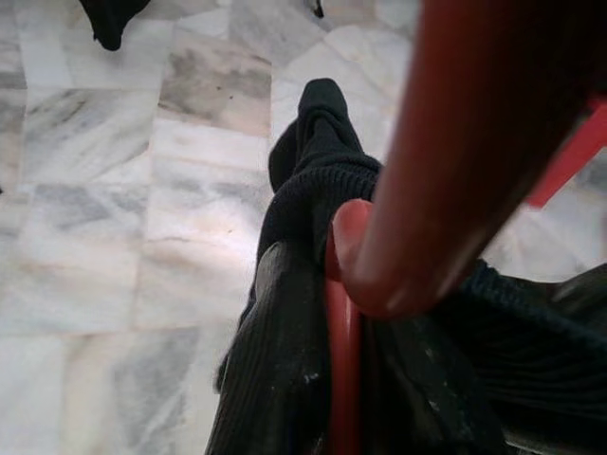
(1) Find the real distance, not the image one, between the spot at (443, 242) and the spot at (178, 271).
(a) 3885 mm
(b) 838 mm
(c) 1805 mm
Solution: (b) 838 mm
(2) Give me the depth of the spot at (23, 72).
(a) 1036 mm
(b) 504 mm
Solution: (a) 1036 mm
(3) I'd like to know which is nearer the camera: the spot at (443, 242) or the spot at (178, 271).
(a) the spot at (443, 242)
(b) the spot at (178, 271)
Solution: (a) the spot at (443, 242)
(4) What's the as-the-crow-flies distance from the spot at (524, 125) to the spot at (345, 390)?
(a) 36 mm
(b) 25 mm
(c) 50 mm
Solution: (c) 50 mm
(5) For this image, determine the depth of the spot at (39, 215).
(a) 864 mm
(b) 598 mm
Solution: (a) 864 mm
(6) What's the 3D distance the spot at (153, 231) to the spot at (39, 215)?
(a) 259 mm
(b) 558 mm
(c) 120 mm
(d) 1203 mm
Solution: (a) 259 mm
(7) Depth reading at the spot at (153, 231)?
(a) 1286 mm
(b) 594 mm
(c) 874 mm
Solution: (c) 874 mm
